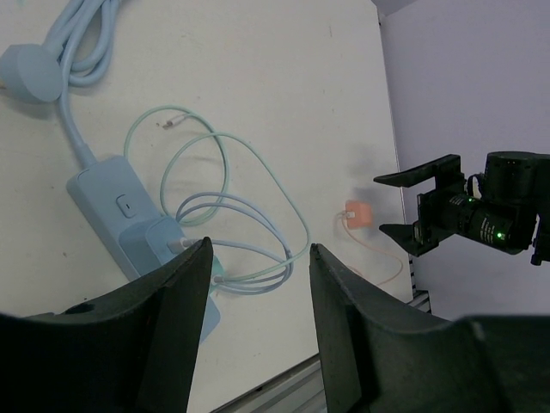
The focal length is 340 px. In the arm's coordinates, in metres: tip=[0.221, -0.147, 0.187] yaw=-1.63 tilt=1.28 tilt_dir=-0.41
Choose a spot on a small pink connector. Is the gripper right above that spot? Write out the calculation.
Small pink connector: pixel (357, 211)
Spot straight below the gripper: (96, 265)
Offset right in the image ~ 0.391 m
Offset up in the image ~ 0.113 m
Image right, in the arm's axes = (cos(yaw), sin(yaw)) = (cos(-1.63), sin(-1.63)) = (-0.059, -0.998)
Image up, in the arm's axes = (-sin(yaw), cos(yaw)) = (0.998, -0.059)
Move = offset right * image right + offset up * image up = 0.391 * (-0.059, -0.998) + 0.113 * (0.998, -0.059) = (0.090, -0.397) m
Target = tip + move = (0.221, -0.147) + (0.090, -0.397) = (0.311, -0.544) m
Distance to move = sqrt(0.090**2 + (-0.397)**2) = 0.407 m
Lined up (within 0.02 m)? 0.407 >= 0.02, so no
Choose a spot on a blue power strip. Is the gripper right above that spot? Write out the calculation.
Blue power strip: pixel (107, 191)
Spot straight below the gripper: (96, 265)
Offset right in the image ~ -0.010 m, after correcting for the viewing angle (in raw pixels, the point is right of the landing spot)
Offset up in the image ~ 0.053 m
Image right, in the arm's axes = (cos(yaw), sin(yaw)) = (cos(-1.63), sin(-1.63)) = (-0.059, -0.998)
Image up, in the arm's axes = (-sin(yaw), cos(yaw)) = (0.998, -0.059)
Move = offset right * image right + offset up * image up = -0.010 * (-0.059, -0.998) + 0.053 * (0.998, -0.059) = (0.053, 0.007) m
Target = tip + move = (0.221, -0.147) + (0.053, 0.007) = (0.274, -0.140) m
Distance to move = sqrt(0.053**2 + 0.007**2) = 0.053 m
Lined up (within 0.02 m)? 0.053 >= 0.02, so no
